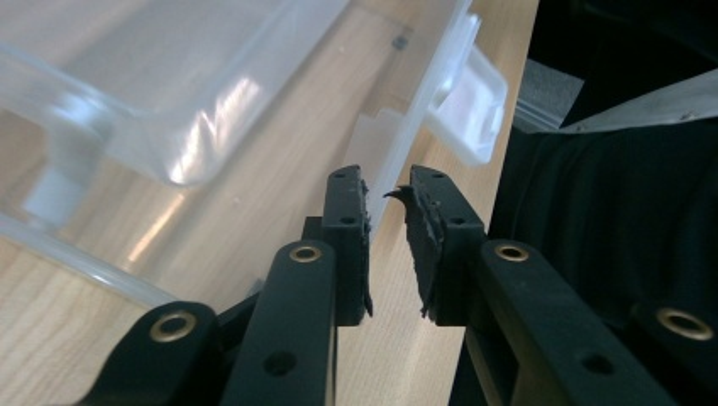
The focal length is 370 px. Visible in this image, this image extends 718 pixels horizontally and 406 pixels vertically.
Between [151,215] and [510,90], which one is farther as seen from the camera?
[510,90]

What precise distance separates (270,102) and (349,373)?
18.6 centimetres

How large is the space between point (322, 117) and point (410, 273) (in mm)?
127

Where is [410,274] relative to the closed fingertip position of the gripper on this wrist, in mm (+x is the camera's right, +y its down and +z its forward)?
(27, 49, 118)

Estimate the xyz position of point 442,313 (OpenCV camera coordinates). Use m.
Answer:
(0.020, 0.026, 0.087)

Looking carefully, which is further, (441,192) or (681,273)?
(681,273)

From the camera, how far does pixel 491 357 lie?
7.4cm

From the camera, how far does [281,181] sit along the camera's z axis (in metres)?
0.235

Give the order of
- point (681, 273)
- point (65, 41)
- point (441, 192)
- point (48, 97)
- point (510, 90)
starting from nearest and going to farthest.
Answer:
1. point (441, 192)
2. point (681, 273)
3. point (48, 97)
4. point (65, 41)
5. point (510, 90)

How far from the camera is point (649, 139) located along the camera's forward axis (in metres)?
0.274

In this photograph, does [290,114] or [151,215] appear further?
[290,114]

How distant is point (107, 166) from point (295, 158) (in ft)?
0.361

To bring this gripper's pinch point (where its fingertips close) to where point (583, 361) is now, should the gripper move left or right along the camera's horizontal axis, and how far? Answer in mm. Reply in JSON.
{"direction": "right", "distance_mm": 27}

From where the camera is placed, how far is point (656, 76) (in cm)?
39.8

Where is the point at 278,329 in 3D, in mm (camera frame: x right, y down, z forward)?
(-13, 20, 57)

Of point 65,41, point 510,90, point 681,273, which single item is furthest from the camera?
point 510,90

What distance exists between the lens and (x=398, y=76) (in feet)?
1.003

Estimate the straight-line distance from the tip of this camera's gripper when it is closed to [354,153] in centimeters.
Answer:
15.4

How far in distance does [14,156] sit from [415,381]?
0.839 ft

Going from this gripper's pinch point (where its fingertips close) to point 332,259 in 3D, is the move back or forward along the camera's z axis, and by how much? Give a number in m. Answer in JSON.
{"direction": "back", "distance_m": 0.033}

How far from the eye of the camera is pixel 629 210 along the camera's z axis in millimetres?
240

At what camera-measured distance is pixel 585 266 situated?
0.236m

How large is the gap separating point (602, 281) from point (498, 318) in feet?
0.661

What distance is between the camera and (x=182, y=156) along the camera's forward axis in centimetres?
22.8

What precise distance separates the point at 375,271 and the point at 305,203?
0.197 ft

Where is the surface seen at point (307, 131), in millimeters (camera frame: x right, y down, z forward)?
(-36, -51, 258)

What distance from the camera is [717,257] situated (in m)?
0.197
